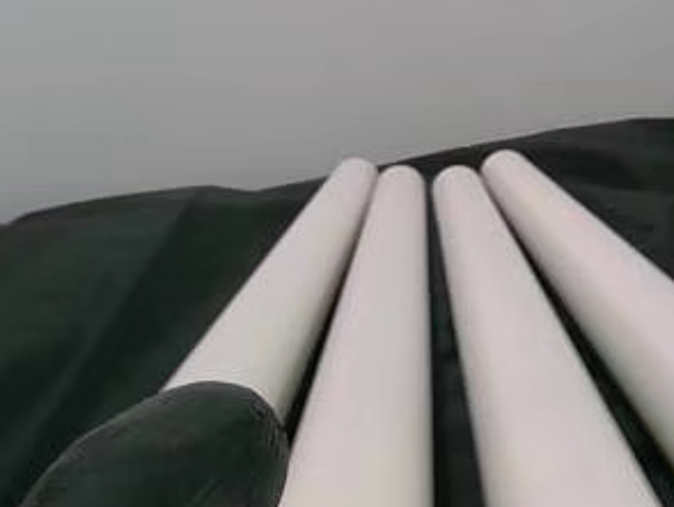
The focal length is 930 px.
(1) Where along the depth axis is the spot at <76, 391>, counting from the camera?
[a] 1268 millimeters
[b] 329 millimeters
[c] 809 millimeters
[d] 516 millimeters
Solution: b
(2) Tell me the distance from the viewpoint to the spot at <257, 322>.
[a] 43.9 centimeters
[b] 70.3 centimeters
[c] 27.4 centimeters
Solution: c
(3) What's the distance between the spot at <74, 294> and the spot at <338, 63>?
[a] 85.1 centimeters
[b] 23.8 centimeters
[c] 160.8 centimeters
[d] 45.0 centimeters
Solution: b
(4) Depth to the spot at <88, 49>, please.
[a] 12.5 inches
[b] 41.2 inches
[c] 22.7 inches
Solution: c
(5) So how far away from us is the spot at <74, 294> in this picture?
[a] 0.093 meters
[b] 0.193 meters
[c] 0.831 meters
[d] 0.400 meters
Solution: d
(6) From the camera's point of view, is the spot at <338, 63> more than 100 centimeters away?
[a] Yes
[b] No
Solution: b
